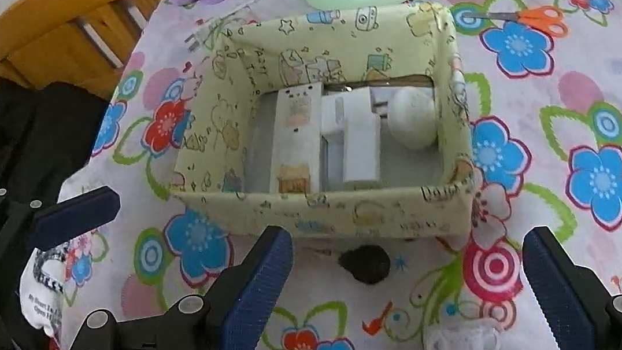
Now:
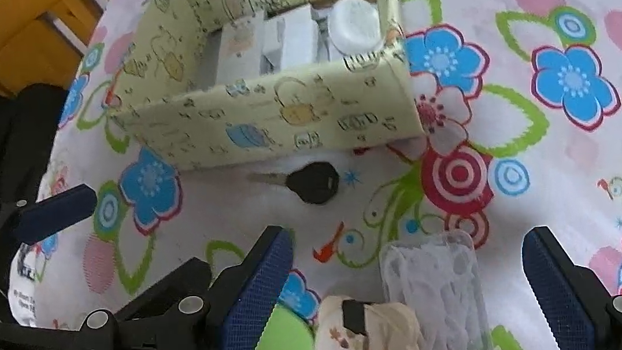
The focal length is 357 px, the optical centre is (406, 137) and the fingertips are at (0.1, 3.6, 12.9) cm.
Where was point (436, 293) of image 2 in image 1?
out of view
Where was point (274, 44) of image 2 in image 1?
[333, 126]
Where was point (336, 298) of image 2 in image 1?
out of view
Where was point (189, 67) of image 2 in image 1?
[243, 133]
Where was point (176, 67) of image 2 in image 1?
[232, 135]
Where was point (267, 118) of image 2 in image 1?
[338, 220]
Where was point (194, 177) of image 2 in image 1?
[246, 241]
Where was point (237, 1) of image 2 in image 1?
[295, 72]
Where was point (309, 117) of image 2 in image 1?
[377, 222]
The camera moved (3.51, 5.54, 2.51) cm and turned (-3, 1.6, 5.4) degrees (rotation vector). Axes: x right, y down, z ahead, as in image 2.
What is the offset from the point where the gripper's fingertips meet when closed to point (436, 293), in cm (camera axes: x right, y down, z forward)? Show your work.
Same point in image 1: out of view, so can't triangulate
Depth: about 19.1 cm
Right of the camera: about 1.7 cm
Down from the camera: about 8.9 cm
From the fingertips = (right, down, depth) - fingertips = (1.7, 8.9, 19.1) - (0.1, 3.6, 12.9) = (1.6, 5.3, 6.2) cm
Between the fingers? no
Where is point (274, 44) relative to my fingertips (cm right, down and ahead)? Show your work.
Same point in image 1: (333, 126)
Lens distortion: too large to triangulate
Depth: about 26.6 cm
Right of the camera: about -10.6 cm
Down from the camera: about -7.5 cm
From the fingertips = (right, down, depth) - fingertips = (-10.6, -7.5, 26.6) - (0.1, 3.6, 12.9) = (-10.7, -11.1, 13.7) cm
Between the fingers? no
